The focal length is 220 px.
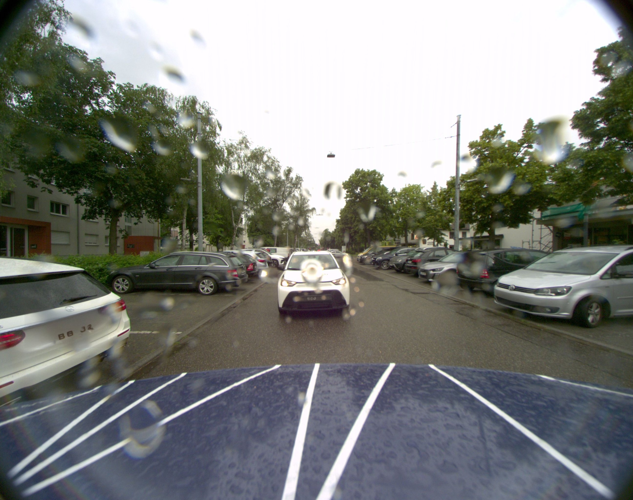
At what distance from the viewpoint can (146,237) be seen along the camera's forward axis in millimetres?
30856

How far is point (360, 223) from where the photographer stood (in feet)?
103

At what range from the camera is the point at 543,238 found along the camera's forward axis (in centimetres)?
2351

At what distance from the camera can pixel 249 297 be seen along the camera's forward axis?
8126 mm

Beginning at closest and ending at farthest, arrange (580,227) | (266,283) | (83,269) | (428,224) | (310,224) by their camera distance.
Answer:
(83,269), (266,283), (580,227), (428,224), (310,224)

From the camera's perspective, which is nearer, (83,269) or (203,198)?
(83,269)

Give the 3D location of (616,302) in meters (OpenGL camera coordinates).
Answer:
(5.89, -0.99, -4.38)

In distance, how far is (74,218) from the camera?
2208cm

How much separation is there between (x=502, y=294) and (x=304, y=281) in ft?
16.3

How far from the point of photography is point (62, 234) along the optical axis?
68.5 ft

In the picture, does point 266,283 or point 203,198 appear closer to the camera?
point 266,283

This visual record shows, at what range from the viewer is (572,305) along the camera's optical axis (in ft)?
14.4

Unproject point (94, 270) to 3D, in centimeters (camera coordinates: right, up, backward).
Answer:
(-739, -60, -737)

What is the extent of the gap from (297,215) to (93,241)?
25.7 meters

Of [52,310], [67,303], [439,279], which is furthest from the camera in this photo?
[439,279]

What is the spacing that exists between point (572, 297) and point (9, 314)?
8220 mm

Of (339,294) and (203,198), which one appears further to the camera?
(203,198)

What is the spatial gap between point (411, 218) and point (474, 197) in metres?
17.6

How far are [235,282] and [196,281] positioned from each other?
1.22m

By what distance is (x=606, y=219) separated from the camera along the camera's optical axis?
15.1 meters

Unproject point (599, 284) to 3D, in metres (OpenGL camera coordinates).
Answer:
(5.59, -0.63, -4.40)

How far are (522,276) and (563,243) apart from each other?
20272mm

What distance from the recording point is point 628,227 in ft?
48.7
